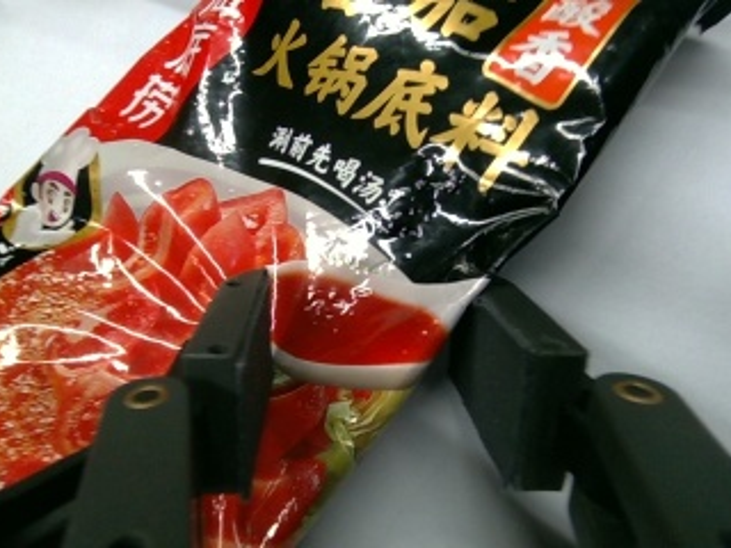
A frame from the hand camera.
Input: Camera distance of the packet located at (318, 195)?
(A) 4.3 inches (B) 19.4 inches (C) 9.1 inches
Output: A
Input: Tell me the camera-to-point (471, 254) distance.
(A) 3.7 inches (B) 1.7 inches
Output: A
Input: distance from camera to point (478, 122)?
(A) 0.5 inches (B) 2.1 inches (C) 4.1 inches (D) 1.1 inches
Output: C
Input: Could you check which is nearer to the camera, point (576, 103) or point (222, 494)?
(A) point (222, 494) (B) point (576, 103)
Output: A
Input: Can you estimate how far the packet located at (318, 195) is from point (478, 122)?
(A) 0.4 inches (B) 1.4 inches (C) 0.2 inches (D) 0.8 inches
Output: B
